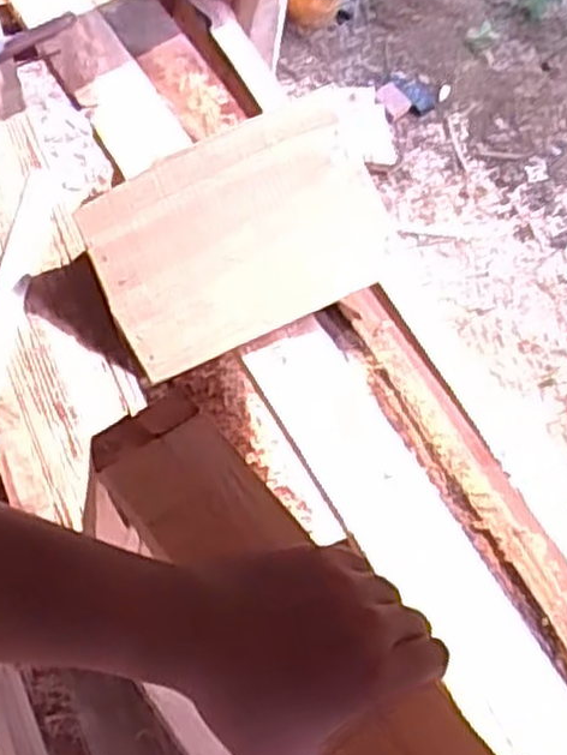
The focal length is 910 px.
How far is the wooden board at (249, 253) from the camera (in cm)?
90.3
